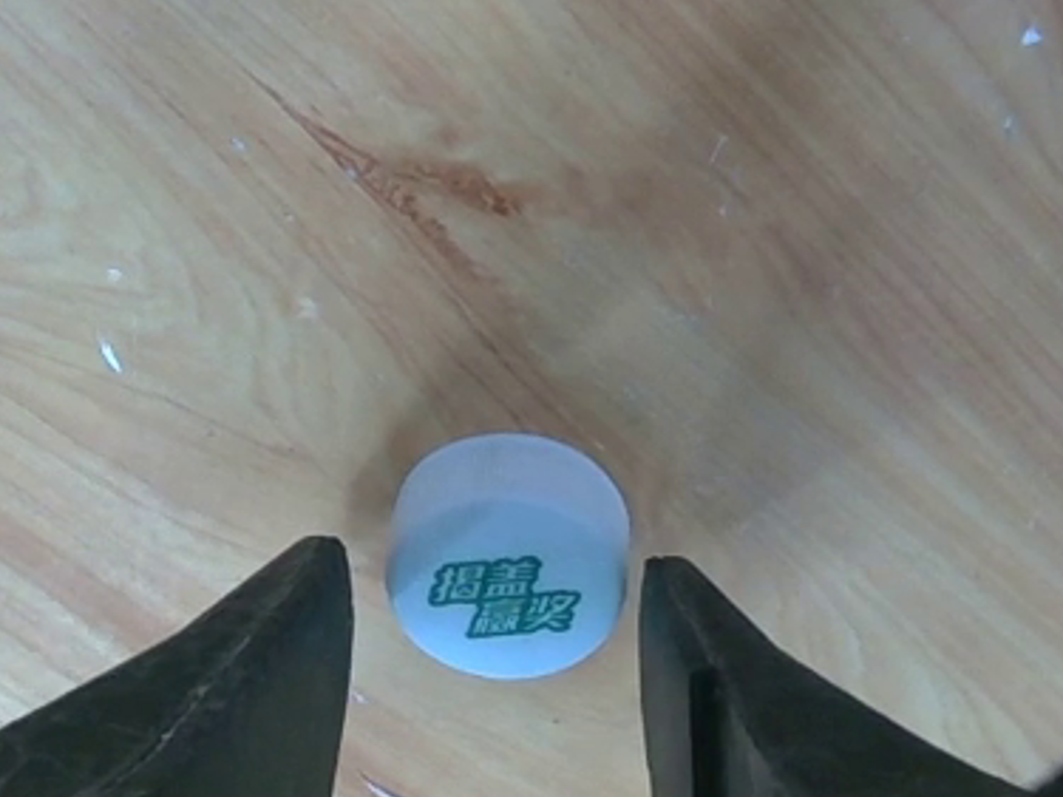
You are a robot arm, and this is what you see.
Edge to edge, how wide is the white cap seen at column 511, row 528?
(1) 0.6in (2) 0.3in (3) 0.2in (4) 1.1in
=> 4
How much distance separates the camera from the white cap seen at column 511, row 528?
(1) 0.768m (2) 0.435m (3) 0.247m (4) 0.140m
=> 4
